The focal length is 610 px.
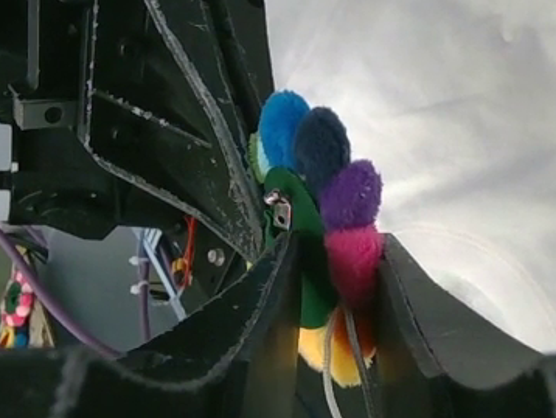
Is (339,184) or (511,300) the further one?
(511,300)

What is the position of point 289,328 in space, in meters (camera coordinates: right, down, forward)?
(0.002, 0.022, 0.116)

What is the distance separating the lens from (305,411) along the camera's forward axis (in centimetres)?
38.4

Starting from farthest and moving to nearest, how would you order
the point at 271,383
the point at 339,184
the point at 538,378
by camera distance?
the point at 339,184
the point at 271,383
the point at 538,378

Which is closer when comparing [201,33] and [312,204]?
[312,204]

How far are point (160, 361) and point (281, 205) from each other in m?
0.074

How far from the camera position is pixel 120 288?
0.626 m

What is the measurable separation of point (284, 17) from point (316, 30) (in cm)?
4.1

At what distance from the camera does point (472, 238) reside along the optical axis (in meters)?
0.298

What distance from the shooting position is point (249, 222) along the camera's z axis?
170 mm

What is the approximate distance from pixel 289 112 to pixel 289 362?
6.2cm

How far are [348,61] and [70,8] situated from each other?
216 mm

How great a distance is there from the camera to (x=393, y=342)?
0.306ft

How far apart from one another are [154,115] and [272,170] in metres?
0.067

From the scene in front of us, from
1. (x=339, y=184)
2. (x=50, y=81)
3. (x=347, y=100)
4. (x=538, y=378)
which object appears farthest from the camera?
(x=347, y=100)

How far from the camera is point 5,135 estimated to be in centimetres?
41.9

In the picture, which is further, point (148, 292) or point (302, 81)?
point (148, 292)

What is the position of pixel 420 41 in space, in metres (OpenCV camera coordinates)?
(0.082, -0.096, 0.338)

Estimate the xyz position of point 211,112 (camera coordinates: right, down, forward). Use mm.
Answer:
(-19, -28, 176)

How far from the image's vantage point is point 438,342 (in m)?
0.080

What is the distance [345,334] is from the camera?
0.136 m

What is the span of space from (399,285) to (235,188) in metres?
0.079

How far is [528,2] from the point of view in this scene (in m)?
0.283
